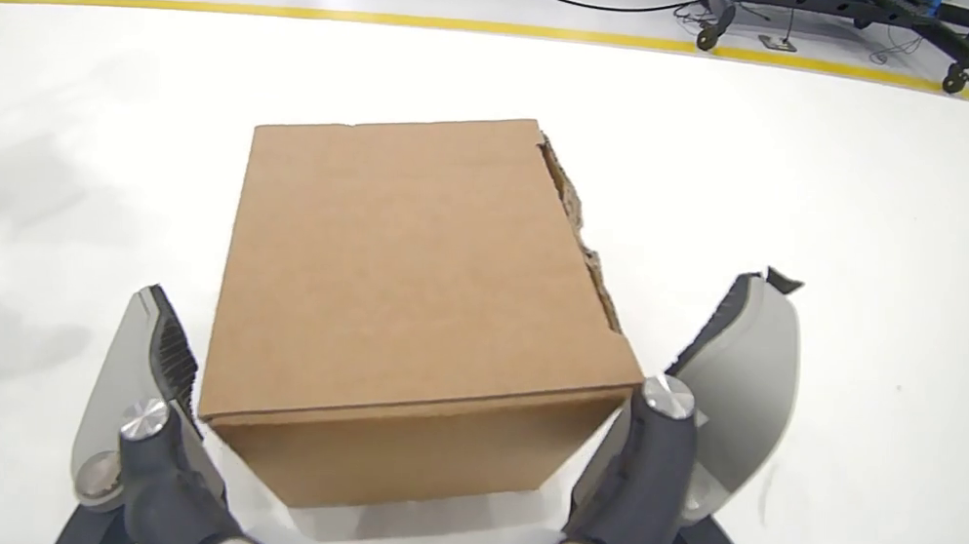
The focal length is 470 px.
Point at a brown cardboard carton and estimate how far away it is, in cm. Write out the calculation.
Position in the image: (417, 328)
Edges: (214, 318), (613, 309)
Apparent size = sqrt((613 - 214)^2 + (318 - 309)^2) = 399 px
Actual size: about 7.8 cm
Depth = focal length * actual size / apparent size = 470 * 7.8 / 399 = 9.2 cm
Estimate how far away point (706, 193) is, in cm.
24.0
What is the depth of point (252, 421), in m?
0.079
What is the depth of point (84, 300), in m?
0.190
